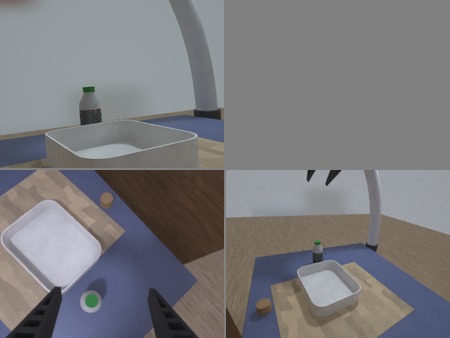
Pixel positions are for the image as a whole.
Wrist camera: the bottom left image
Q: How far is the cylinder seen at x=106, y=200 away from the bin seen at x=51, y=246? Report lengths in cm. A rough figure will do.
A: approximately 23 centimetres
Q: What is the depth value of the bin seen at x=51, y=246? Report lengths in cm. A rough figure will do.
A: approximately 56 centimetres
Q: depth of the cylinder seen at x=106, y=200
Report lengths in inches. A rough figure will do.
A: approximately 23 inches
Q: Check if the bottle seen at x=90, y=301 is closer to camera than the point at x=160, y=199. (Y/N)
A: Y
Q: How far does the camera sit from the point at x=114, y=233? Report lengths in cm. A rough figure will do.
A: approximately 60 centimetres
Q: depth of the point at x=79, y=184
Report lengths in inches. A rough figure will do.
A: approximately 25 inches
